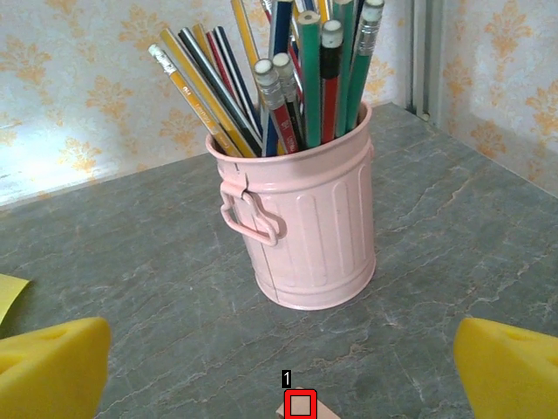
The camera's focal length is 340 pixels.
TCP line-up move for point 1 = 0.008 m to the right; 0.080 m down.
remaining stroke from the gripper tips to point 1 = 0.033 m.
